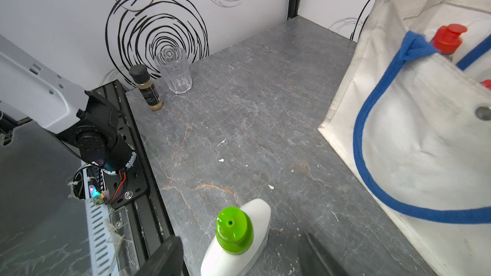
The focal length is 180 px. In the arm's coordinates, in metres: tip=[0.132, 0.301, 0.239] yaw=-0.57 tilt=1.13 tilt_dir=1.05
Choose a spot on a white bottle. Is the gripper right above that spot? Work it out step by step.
White bottle: at (239, 258)
Spot straight below the gripper: (250, 263)
Gap right in the image ≈ -0.009 m
Gap up in the image ≈ 0.001 m
Image right, in the arm's axes = (cos(yaw), sin(yaw)) = (cos(-0.57), sin(-0.57)) = (0.842, -0.540)
Image up, in the arm's axes = (-sin(yaw), cos(yaw)) = (0.540, 0.842)
Move = gap right · image right + gap up · image up = -0.009 · (0.842, -0.540) + 0.001 · (0.540, 0.842) = (-0.007, 0.006) m
New position = tip + move = (0.132, 0.301) + (-0.007, 0.006) = (0.125, 0.307) m
Length of the move = √((-0.007)² + 0.006²) = 0.009 m
Lined up (within 0.02 m)? 0.009 < 0.02, so yes
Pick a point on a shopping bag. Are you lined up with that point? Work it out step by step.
Shopping bag: at (421, 152)
Spot straight below the gripper: (250, 263)
Gap right in the image ≈ 0.201 m
Gap up in the image ≈ 0.102 m
Image right, in the arm's axes = (cos(yaw), sin(yaw)) = (cos(-0.57), sin(-0.57)) = (0.842, -0.540)
Image up, in the arm's axes = (-sin(yaw), cos(yaw)) = (0.540, 0.842)
Move = gap right · image right + gap up · image up = 0.201 · (0.842, -0.540) + 0.102 · (0.540, 0.842) = (0.224, -0.023) m
New position = tip + move = (0.132, 0.301) + (0.224, -0.023) = (0.356, 0.278) m
Length of the move = √(0.224² + (-0.023)²) = 0.225 m
Lined up (within 0.02 m)? 0.225 ≥ 0.02, so no
